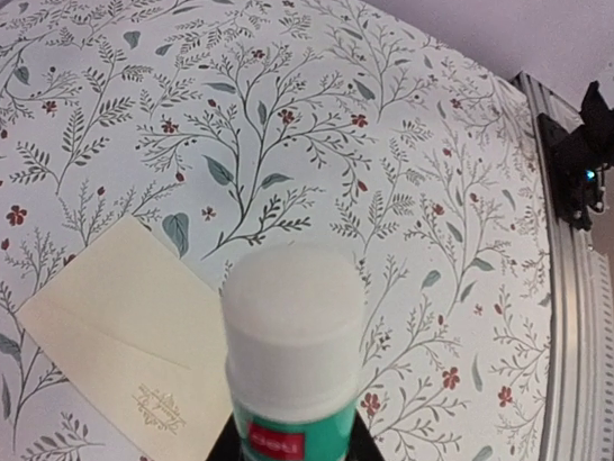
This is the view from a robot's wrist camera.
| depth of the glue stick near column 294, row 350 | 0.04 m |
| depth of the point at column 183, row 416 | 0.21 m |
| the point at column 407, row 18 depth from viewpoint | 0.56 m |
| distant one of the point at column 209, row 83, the point at column 113, row 115 | The point at column 209, row 83 |
| the point at column 206, row 56 depth estimate | 0.35 m |
| distance from camera to the point at column 245, row 74 | 0.35 m |
